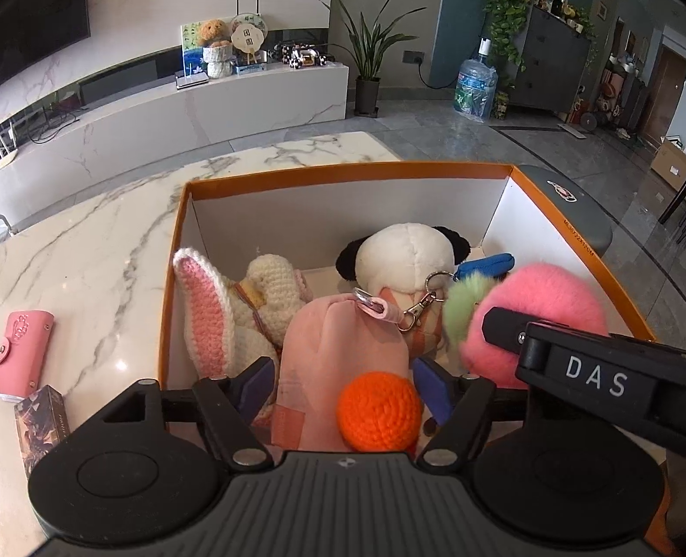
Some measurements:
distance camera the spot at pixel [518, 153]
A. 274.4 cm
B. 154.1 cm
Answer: B
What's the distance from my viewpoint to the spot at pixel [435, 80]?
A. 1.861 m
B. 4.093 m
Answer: A
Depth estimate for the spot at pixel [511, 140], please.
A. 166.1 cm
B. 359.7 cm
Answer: A
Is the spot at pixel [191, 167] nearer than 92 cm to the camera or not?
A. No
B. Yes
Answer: B
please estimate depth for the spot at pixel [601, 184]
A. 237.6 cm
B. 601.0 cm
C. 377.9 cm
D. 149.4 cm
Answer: D
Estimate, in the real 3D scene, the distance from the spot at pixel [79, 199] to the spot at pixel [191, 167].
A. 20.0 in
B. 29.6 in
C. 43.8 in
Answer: C
